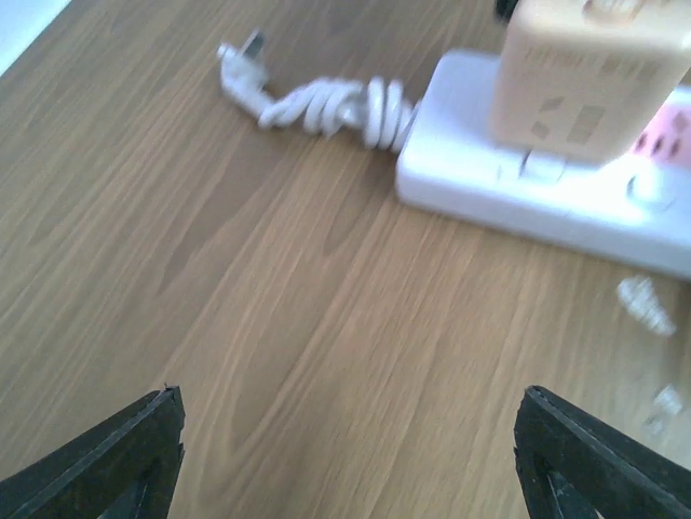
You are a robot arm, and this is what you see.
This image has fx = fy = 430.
Is the white power strip seen at column 624, row 210 beyond where the jaws end up after a 5 cm advance along their pointing direction?
A: No B: Yes
Answer:
B
Give the horizontal offset in the image from the fingertips to the white power strip seen at column 624, row 210.
A: left: 11 cm B: right: 11 cm
Answer:
B
how about the white power strip seen at column 624, row 210, up or down from the gripper's centerline in the gripper cam?
A: down B: up
Answer:
B
